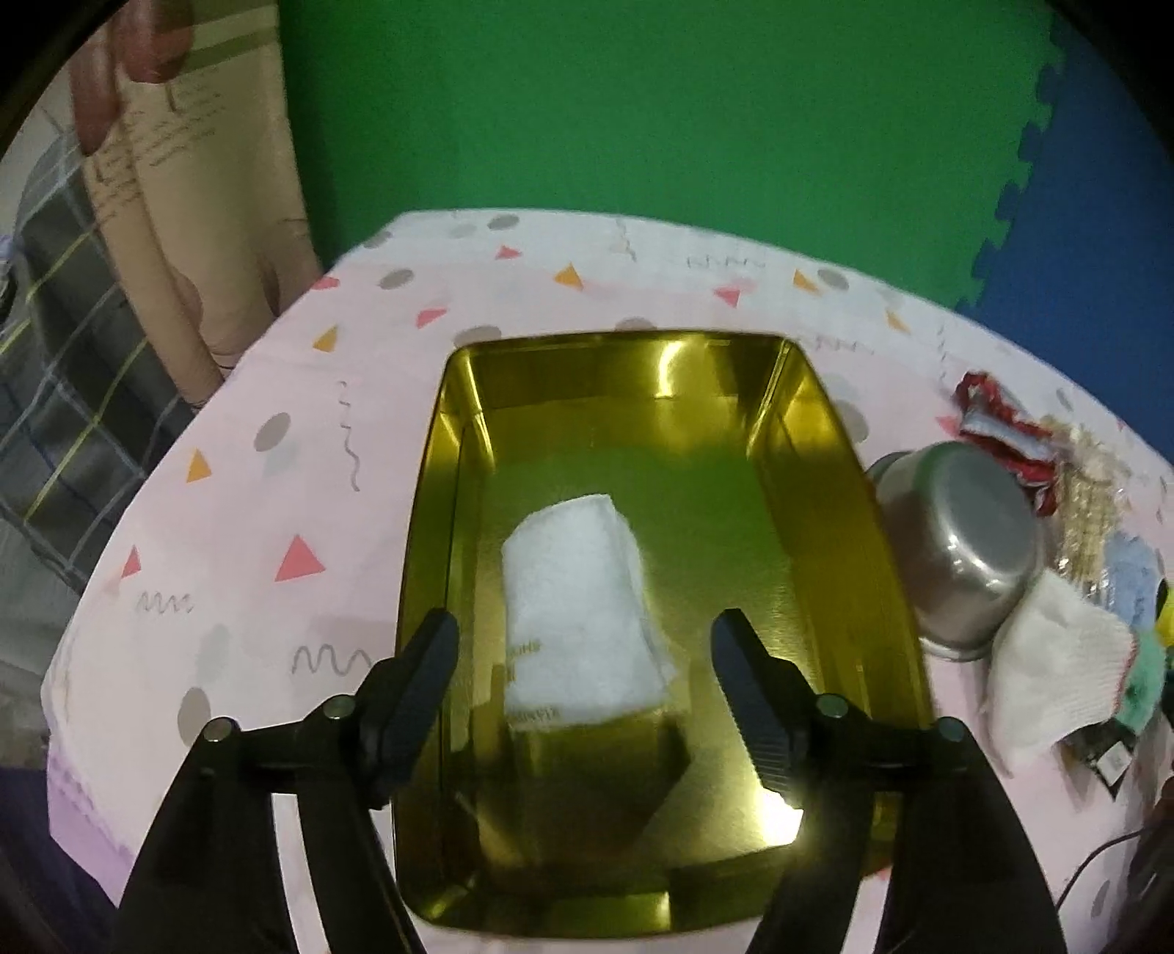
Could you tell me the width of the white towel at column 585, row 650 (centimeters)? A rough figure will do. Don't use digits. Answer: five centimetres
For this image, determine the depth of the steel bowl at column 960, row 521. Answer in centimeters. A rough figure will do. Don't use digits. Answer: fifteen centimetres
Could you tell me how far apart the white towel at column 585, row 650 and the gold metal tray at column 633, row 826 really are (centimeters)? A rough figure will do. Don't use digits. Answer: seven centimetres
